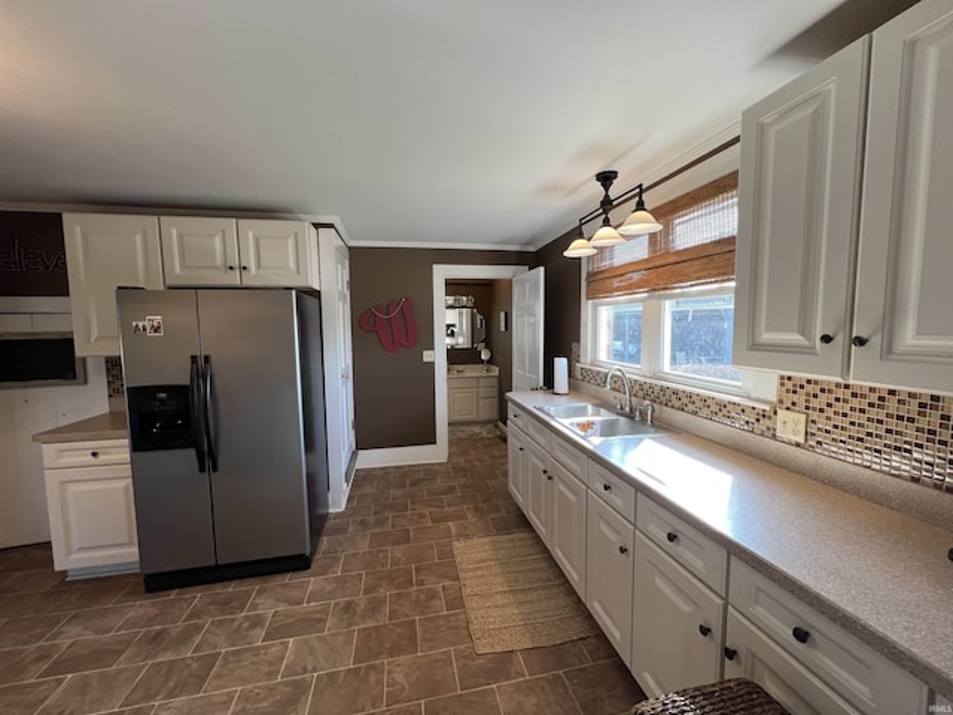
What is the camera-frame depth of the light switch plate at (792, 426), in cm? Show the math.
Opposite edges: (790, 410), (790, 443)
True size across the line of sight ≈ 12.5 cm
Size in pixels = 443 - 410 = 33 px
Focal length ≈ 390 px
Distance = focal length × true size / size in pixels = 390 × 12.5 / 33 = 147.7 cm
